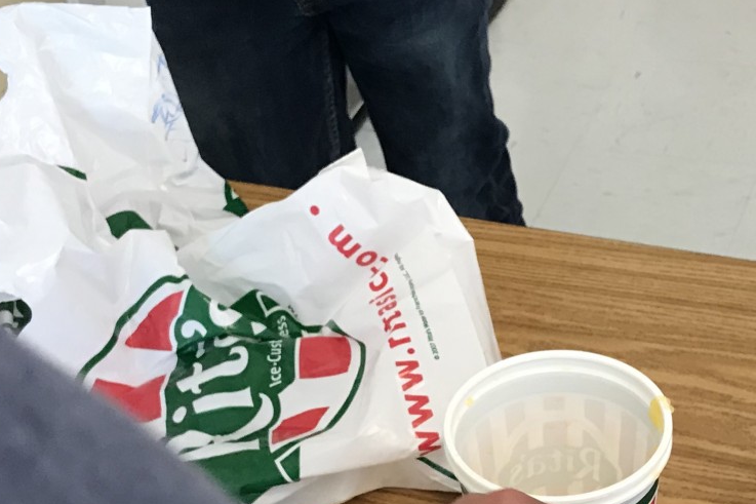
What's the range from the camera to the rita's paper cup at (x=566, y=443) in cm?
96.8 cm
